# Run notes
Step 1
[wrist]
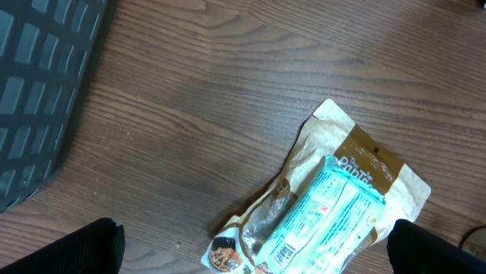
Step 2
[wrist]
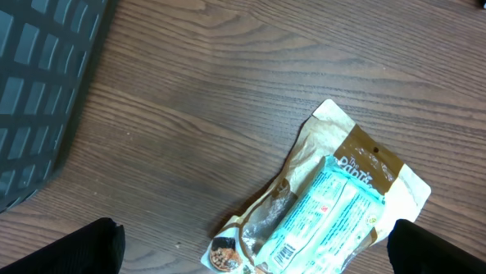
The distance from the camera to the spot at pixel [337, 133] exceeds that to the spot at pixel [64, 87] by 5.3 cm.
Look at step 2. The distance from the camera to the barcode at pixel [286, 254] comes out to 25.3 cm.
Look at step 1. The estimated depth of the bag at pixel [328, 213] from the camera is 25.1 cm.
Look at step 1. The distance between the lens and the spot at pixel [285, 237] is 25.4 cm.
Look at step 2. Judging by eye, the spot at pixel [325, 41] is 29.4 cm from the camera.
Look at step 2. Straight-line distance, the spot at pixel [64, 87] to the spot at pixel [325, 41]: 26.2 cm.
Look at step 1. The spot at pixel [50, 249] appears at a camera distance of 7.0 cm.
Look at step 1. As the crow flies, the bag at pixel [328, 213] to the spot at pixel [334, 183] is 2.9 cm.
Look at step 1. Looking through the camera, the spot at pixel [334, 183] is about 25.4 cm away.
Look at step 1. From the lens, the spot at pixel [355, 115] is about 29.8 cm away.
